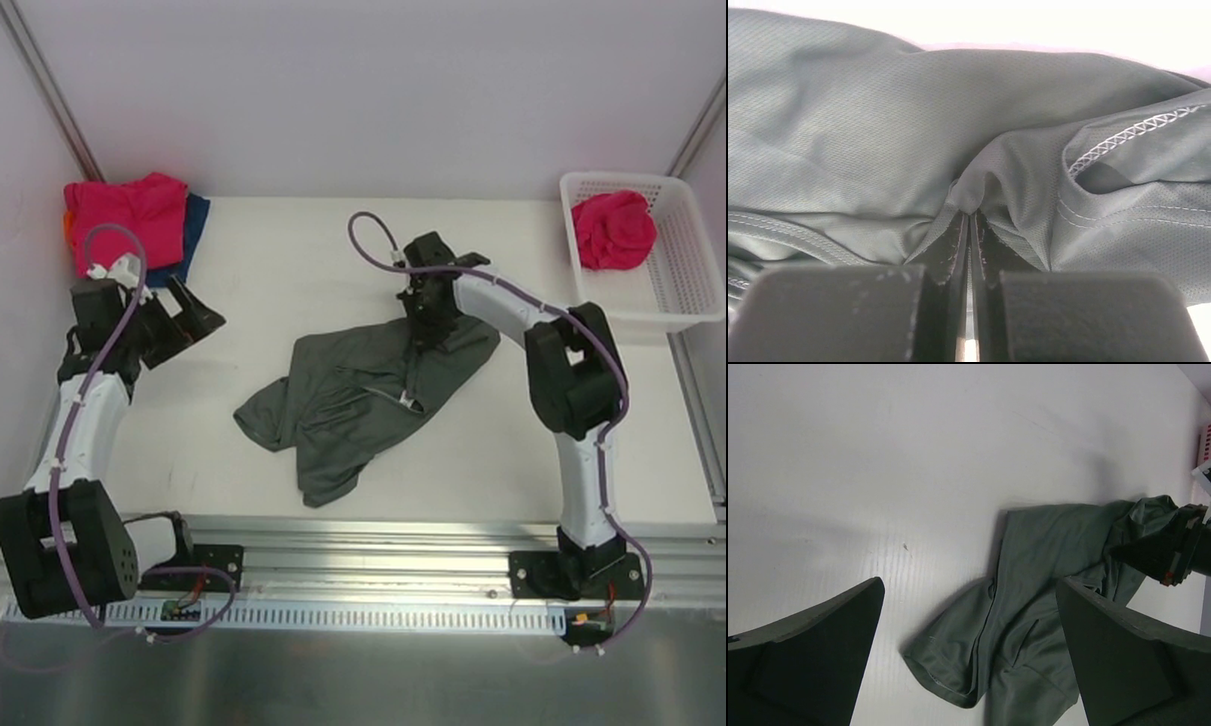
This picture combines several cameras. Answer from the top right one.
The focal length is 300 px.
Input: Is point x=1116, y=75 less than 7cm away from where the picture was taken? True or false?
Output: False.
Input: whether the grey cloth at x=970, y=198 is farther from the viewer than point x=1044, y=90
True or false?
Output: True.
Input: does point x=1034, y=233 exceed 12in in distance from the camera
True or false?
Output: False.
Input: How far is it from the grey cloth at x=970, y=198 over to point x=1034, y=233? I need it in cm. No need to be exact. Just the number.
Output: 3
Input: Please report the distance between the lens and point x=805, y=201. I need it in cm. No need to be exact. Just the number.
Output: 15
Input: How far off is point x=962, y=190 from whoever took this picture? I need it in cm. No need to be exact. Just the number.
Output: 14
